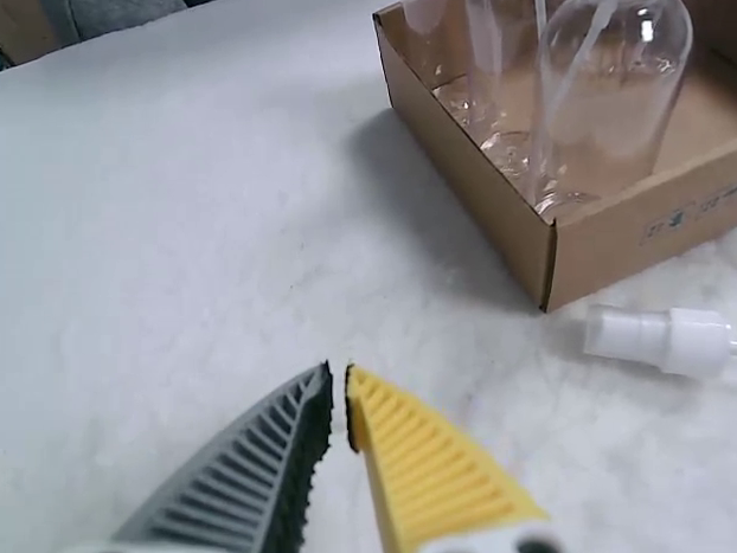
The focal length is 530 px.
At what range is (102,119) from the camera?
0.338 m

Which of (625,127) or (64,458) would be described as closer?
(625,127)

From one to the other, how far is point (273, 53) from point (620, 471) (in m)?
0.306

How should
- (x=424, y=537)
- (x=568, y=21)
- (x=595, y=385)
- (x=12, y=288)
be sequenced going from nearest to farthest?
(x=424, y=537) < (x=568, y=21) < (x=595, y=385) < (x=12, y=288)

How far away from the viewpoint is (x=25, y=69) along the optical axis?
0.397 meters

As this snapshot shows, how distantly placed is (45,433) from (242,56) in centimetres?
25.3

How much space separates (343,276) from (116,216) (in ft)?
0.443

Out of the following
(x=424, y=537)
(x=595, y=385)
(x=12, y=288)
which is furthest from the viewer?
(x=12, y=288)

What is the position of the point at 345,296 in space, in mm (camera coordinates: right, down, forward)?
(-10, 9, 226)

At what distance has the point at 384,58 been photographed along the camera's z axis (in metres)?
0.269

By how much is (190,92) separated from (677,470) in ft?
1.057

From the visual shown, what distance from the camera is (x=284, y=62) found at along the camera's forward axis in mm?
339

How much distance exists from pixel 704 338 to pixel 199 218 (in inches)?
8.72

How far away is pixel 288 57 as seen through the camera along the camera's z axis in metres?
0.341

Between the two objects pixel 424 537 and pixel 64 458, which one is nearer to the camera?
pixel 424 537

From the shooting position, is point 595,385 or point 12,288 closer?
point 595,385

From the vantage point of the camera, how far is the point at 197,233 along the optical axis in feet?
0.867

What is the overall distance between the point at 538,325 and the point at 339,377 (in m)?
0.078

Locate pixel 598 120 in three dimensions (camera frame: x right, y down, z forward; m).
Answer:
(0.069, -0.047, 0.161)

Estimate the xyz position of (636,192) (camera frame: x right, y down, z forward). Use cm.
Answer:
(8.0, -2.5, 16.1)

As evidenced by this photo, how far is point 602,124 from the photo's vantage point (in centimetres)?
16.2

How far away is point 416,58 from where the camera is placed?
0.268 meters

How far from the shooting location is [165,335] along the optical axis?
23.2 cm
